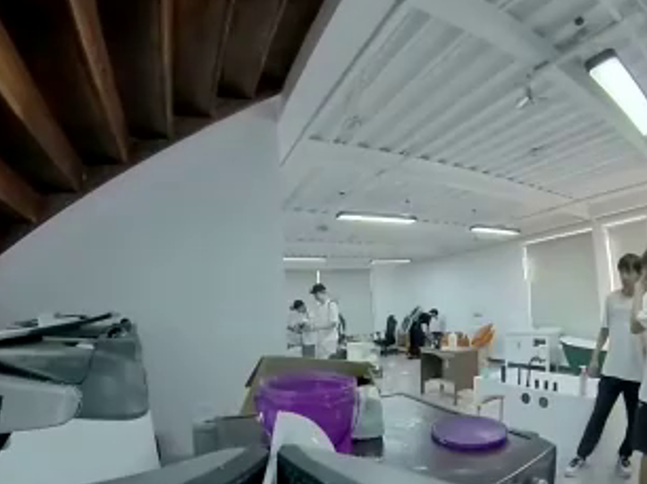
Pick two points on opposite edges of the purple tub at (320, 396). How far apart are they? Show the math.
True size: about 15.0 cm
Edge pixels: (257, 399), (353, 414)
Size in pixels = sqrt((353 - 257)^2 + (414 - 399)^2) = 97 px
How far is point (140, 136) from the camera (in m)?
1.547
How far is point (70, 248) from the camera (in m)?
1.470
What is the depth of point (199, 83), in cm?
138.3
